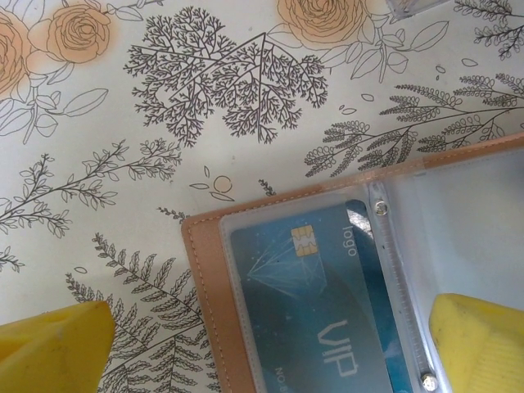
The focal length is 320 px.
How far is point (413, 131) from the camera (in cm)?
13.6
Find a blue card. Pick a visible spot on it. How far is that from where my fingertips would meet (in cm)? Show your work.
Where the fingertips would meet: at (270, 313), depth: about 9.4 cm
Blue card: at (313, 286), depth: about 12.2 cm
Forward = object depth - fingertip depth = 12.2 - 9.4 = 2.8 cm
Right of the fingertips: about 1.7 cm
Down from the fingertips: about 0.0 cm
Straight-line distance = sqrt(forward^2 + right^2 + down^2) = sqrt(2.8^2 + 1.7^2 + 0.0^2) = 3.3 cm
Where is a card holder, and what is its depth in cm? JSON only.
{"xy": [211, 233], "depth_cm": 12.4}
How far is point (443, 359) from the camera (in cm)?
8.9
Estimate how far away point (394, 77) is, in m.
0.137
